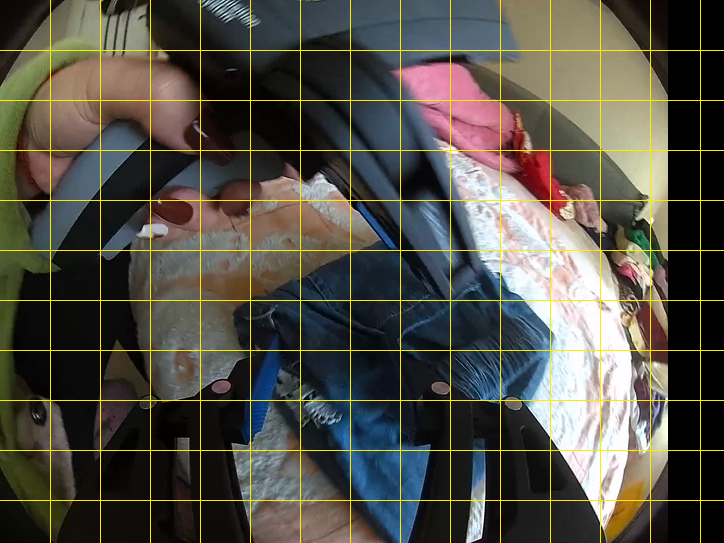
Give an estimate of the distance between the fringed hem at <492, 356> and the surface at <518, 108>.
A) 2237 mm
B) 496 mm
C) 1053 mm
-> A)
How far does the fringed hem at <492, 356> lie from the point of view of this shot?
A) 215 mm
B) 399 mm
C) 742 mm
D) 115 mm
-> D)
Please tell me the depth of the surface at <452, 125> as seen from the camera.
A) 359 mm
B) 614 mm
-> B)
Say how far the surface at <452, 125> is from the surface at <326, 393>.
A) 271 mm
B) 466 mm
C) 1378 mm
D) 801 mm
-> D)
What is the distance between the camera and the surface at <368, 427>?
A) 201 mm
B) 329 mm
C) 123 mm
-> C)
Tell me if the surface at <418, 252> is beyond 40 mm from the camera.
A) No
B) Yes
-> B)
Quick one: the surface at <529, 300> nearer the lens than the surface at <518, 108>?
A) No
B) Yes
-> B)
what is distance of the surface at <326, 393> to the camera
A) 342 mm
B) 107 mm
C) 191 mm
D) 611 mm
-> B)
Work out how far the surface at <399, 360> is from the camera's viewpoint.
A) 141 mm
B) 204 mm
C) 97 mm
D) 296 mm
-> C)
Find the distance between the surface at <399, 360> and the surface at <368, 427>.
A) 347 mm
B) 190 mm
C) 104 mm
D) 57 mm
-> D)
